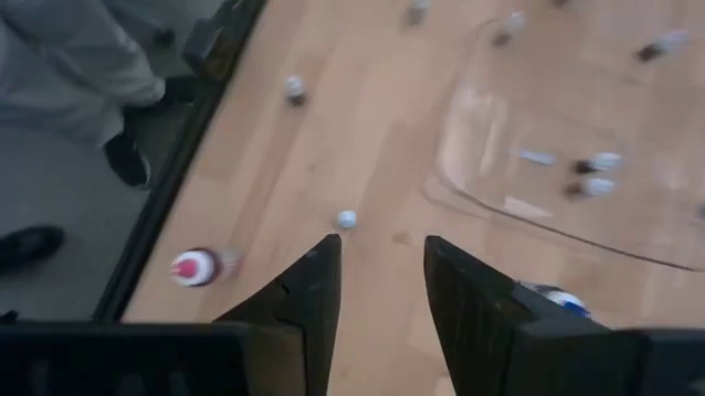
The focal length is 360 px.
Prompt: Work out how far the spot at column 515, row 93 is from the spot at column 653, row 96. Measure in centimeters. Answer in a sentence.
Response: The segment joining the spot at column 515, row 93 and the spot at column 653, row 96 has a length of 17.0 cm.

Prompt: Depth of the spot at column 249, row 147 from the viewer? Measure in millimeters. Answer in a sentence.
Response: The range from the camera to the spot at column 249, row 147 is 400 mm.

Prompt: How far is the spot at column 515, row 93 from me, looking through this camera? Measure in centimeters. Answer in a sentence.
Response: The estimated depth of the spot at column 515, row 93 from the camera is 42.1 cm.

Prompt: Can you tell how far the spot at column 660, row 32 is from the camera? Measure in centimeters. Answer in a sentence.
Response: The range from the camera to the spot at column 660, row 32 is 43.9 cm.

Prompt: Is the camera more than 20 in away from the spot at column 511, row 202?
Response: No.

